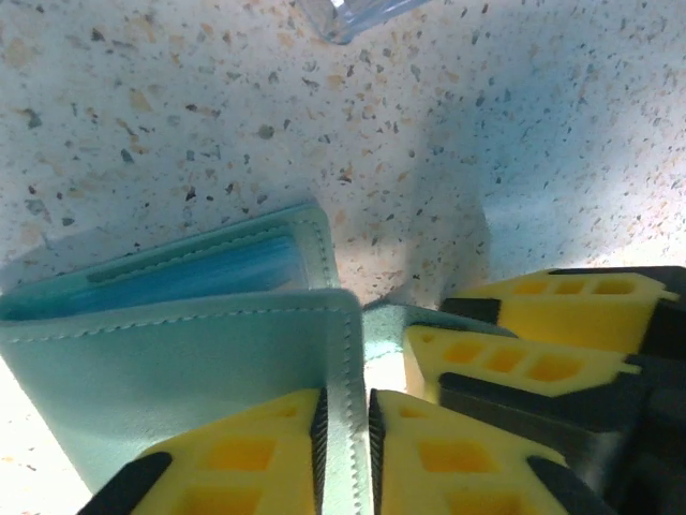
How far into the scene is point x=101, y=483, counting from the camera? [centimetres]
10.2 centimetres.

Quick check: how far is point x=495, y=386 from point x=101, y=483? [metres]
0.097 metres.

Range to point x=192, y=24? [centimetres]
8.4 centimetres.

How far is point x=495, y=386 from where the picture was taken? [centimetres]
8.9 centimetres.

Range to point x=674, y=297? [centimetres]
10.3 centimetres.

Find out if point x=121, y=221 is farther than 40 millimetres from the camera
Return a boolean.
True

